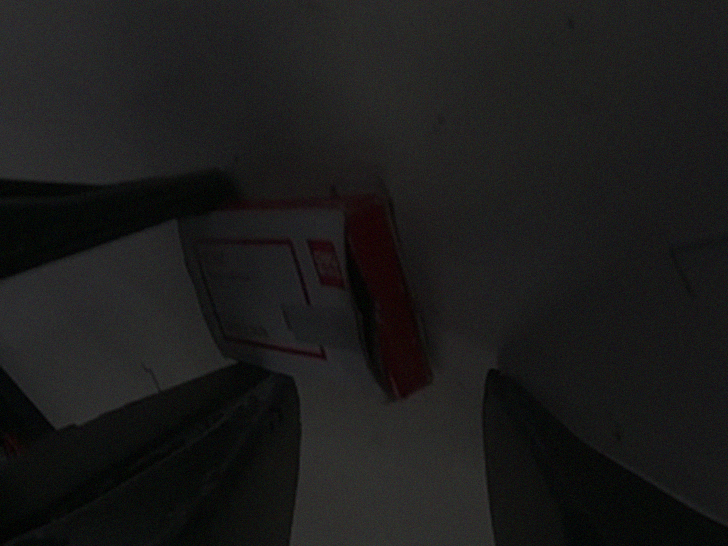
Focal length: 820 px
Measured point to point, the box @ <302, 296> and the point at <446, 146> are 4.8 cm apart.
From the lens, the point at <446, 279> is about 15.0 cm away.
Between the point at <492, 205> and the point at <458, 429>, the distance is 5.2 cm.
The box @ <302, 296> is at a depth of 16.8 cm.
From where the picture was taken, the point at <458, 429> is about 16.4 cm away.
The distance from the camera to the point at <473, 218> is 13.8 cm.
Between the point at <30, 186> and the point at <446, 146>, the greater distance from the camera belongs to the point at <30, 186>.
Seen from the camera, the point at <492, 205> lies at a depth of 13.3 cm.
